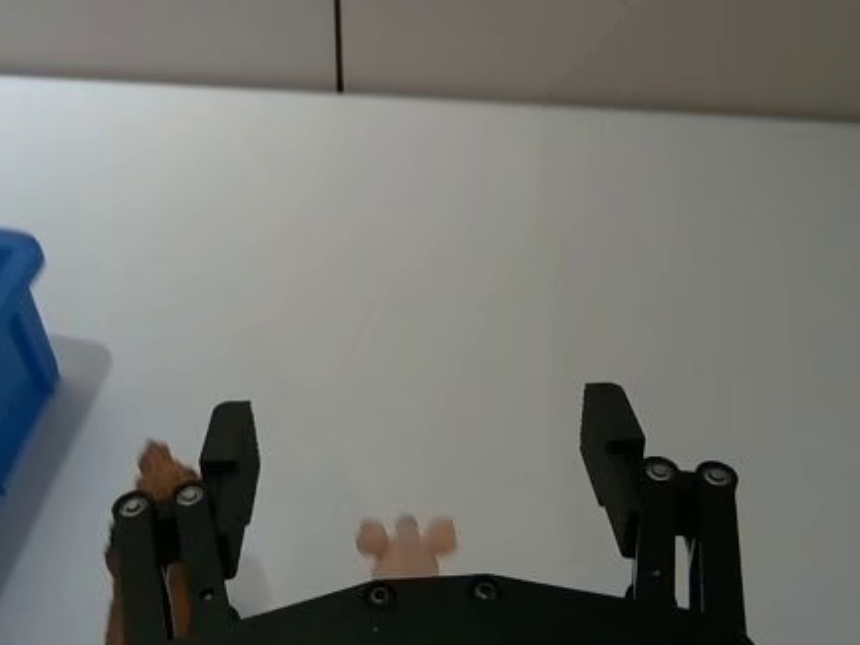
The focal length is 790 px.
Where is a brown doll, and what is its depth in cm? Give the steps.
Position in the image: (410, 554)
Edges: (358, 549), (456, 543)
Size in pixels = sqrt((456 - 358)**2 + (549 - 543)**2) = 98 px
Actual size ~ 3.5 cm
Distance = focal length * actual size / size in pixels = 790 * 3.5 / 98 = 28.2 cm
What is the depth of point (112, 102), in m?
0.506
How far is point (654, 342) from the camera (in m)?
0.357
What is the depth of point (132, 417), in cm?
32.4
